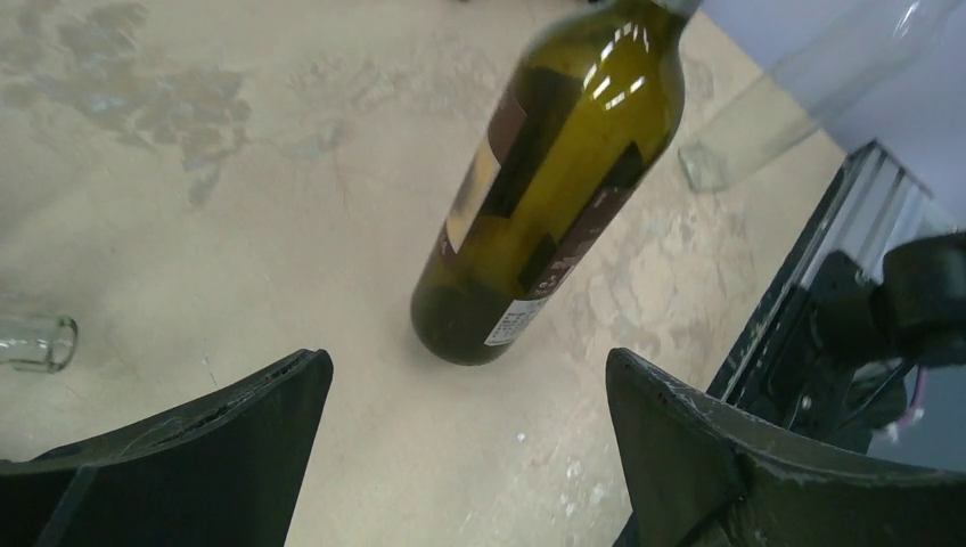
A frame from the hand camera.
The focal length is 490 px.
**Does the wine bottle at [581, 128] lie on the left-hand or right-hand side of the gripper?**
right

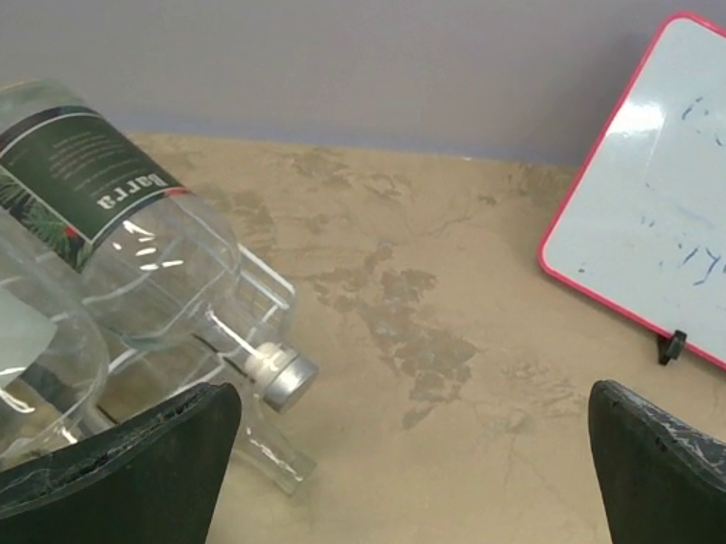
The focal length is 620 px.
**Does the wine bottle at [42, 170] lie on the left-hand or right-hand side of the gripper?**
left

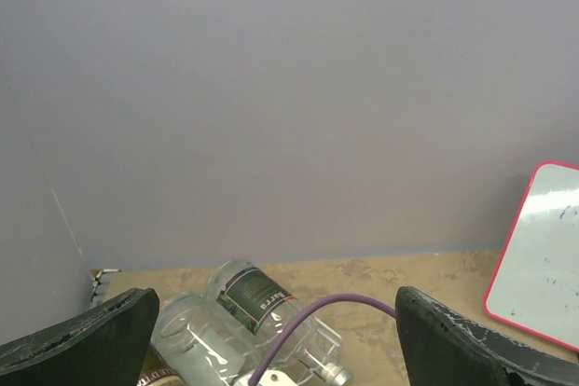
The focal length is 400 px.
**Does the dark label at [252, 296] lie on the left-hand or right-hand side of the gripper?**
left

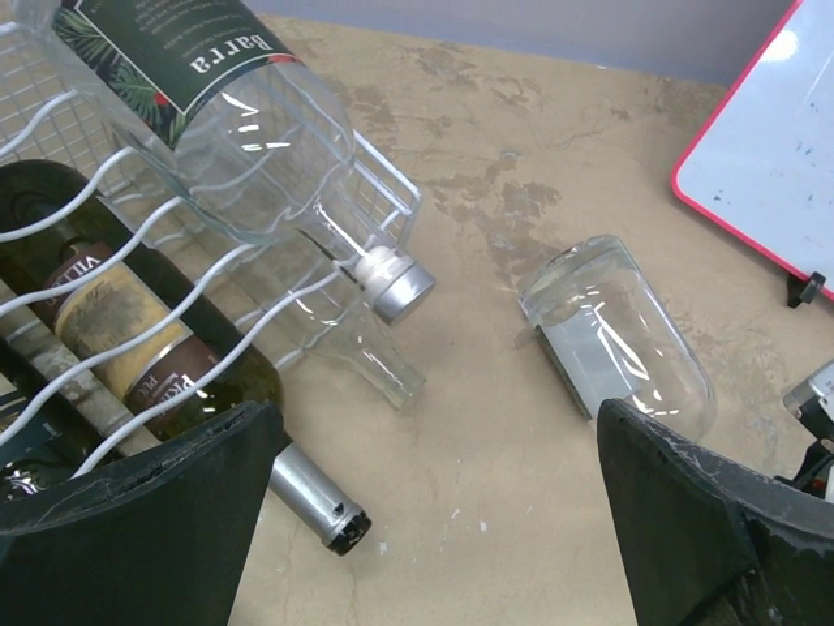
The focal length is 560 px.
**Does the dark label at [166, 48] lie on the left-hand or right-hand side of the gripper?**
left

